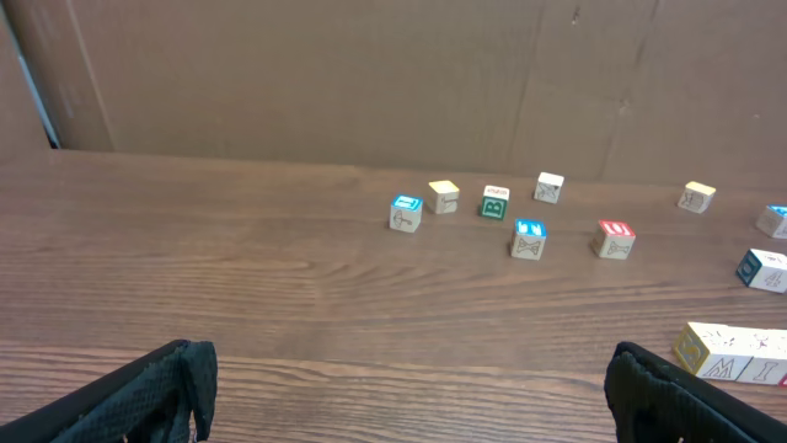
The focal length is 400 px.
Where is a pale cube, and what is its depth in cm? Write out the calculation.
Location: (529, 241)
Edges: (526, 259), (531, 221)
Span in pixels = sqrt((531 - 526)^2 + (259 - 221)^2) = 38 px
Physical span: about 4.0 cm
Distance from the camera = focal length * physical span / span in pixels = 400 * 4.0 / 38 = 42.1 cm
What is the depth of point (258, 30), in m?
0.546
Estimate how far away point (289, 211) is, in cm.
48.5
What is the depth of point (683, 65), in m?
0.535
